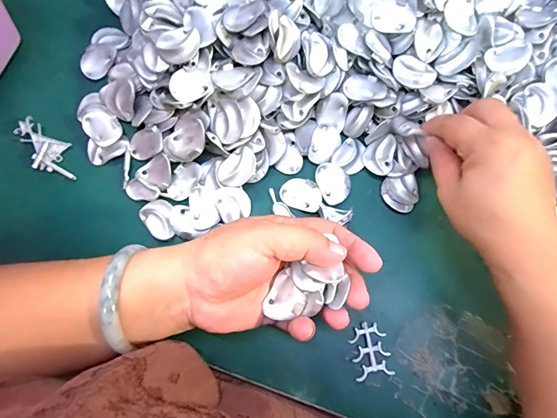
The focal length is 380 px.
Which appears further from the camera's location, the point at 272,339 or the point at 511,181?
the point at 272,339

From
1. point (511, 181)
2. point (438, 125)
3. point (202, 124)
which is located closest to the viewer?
point (511, 181)

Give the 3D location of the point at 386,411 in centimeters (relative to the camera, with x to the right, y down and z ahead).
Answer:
(8.0, 15.1, 28.1)

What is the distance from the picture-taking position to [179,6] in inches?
12.91

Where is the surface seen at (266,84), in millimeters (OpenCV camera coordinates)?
(-9, -99, 304)

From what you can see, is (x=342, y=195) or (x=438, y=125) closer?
(x=438, y=125)

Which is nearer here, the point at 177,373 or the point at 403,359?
the point at 177,373

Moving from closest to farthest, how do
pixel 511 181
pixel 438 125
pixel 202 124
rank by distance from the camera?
pixel 511 181, pixel 438 125, pixel 202 124

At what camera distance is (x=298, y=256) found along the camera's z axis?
0.225 m

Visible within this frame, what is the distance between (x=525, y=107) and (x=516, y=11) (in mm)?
83

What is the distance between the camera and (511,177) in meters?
0.223

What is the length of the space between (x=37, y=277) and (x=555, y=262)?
314 millimetres

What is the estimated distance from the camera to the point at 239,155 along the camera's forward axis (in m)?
0.308

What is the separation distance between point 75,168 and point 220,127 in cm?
13.1

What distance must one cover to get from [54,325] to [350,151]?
24.2 cm

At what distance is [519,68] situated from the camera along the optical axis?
0.301 m

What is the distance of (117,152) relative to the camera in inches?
12.74

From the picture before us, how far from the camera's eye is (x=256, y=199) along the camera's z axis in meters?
0.316

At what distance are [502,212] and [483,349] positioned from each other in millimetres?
124

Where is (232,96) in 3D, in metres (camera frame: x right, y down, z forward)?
(-0.036, -0.089, 0.302)

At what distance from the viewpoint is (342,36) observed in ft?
1.004

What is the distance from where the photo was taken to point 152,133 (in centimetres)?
31.9

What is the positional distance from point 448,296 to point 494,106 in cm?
14.7
